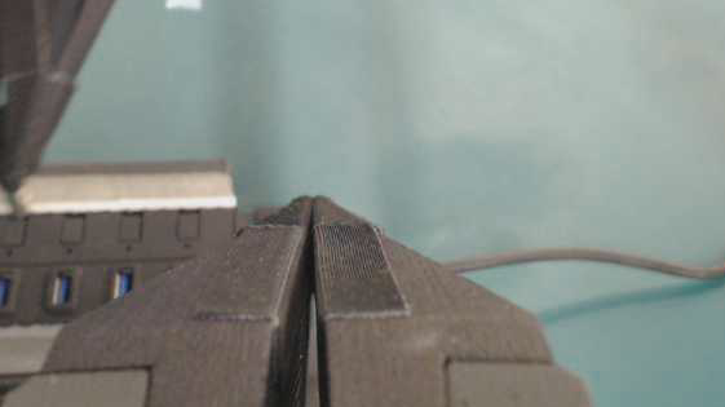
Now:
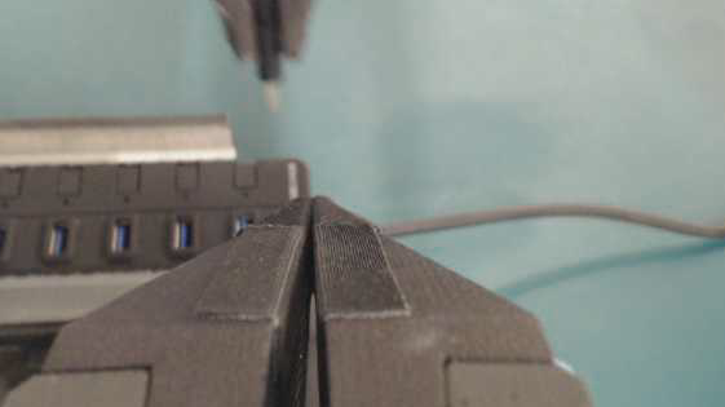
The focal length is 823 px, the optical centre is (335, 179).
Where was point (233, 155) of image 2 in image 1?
[233, 203]
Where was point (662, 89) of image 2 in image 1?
[656, 128]
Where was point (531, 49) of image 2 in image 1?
[527, 88]
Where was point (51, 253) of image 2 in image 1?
[54, 303]
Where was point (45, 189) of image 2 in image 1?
[49, 237]
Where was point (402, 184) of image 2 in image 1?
[399, 224]
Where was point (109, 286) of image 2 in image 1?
hidden
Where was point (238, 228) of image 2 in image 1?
hidden
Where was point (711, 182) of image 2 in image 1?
[704, 223]
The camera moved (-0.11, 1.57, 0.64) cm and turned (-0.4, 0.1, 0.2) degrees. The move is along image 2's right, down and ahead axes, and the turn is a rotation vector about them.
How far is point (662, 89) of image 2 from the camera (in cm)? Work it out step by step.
Same point in image 1: (656, 128)
Lens distortion: small
With the camera's turn undone = (656, 128) rotated by (0.4, -0.1, -0.2) degrees = (654, 121)
Disparity in y = 121 - 89 = 32 px
Pixels from centre = 121 - 179 = -58 px
Depth = (focal length * move down - pixels from centre * move ahead) / disparity = (823 * 1.57 - (-58) * 0.64) / 32 = (1292.11 - (-37.12)) / 32 = 1329.23 / 32 = 41.5 cm
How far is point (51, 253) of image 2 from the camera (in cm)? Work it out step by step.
Same point in image 1: (54, 303)
Lens distortion: small
With the camera's turn undone = (54, 303) rotated by (0.4, -0.1, -0.2) degrees = (53, 298)
Disparity in y = 298 - 253 = 45 px
Pixels from centre = 298 - 179 = 119 px
Depth = (focal length * move down - pixels from centre * move ahead) / disparity = (823 * 1.57 - 119 * 0.64) / 45 = (1292.11 - 76.16) / 45 = 1215.95 / 45 = 27.0 cm
